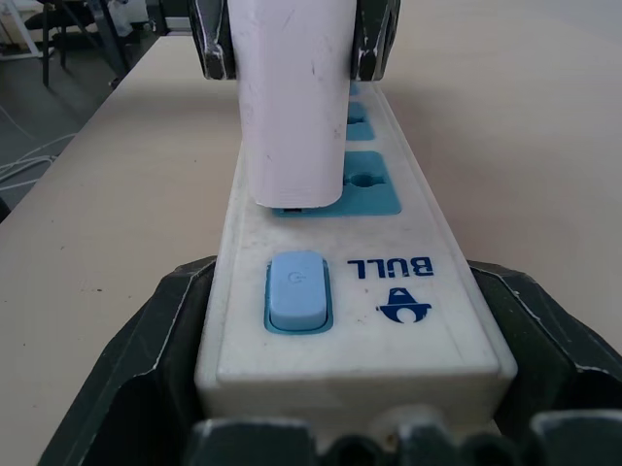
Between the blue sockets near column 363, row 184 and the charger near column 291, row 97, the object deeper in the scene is the blue sockets.
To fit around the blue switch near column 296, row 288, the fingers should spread one centimetre.
